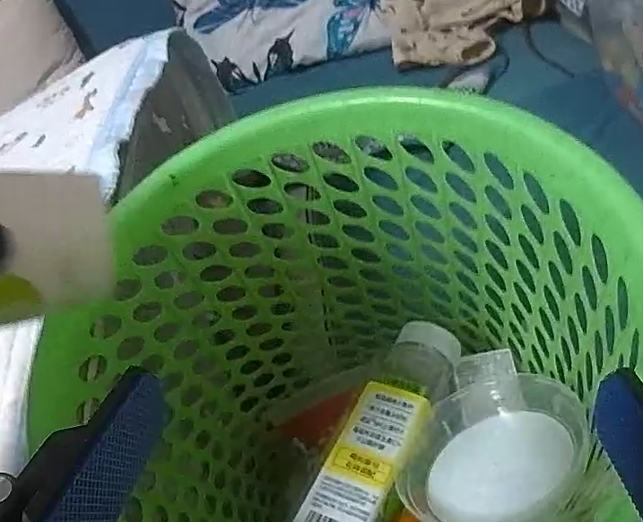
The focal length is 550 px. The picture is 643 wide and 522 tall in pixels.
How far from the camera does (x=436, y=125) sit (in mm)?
259

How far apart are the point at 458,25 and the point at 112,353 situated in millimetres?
797

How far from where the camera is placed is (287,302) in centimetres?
35.7

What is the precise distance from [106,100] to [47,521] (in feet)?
1.469

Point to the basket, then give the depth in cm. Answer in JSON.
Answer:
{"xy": [599, 213], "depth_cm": 19.8}

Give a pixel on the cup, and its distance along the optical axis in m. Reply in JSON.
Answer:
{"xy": [60, 240], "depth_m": 0.178}

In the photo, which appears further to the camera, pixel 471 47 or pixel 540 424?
pixel 471 47

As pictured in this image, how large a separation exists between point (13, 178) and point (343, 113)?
0.539ft

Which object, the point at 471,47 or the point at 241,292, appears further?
the point at 471,47

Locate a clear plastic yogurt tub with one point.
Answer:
(500, 474)

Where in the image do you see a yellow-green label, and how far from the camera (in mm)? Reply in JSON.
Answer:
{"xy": [366, 465], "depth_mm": 260}

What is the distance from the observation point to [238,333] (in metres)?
0.341

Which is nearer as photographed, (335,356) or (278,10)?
(335,356)

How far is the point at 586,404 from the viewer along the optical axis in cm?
24.0

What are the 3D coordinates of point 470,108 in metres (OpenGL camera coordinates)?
(0.068, 0.071, -0.242)

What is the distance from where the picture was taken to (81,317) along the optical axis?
24.6cm

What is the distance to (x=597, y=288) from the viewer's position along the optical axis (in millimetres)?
212

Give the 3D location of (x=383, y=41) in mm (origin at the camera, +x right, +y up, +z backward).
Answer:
(106, 390, -928)

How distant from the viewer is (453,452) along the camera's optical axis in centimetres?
24.8

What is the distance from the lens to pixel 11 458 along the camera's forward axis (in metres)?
0.219

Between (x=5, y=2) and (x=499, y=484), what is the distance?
133.8cm
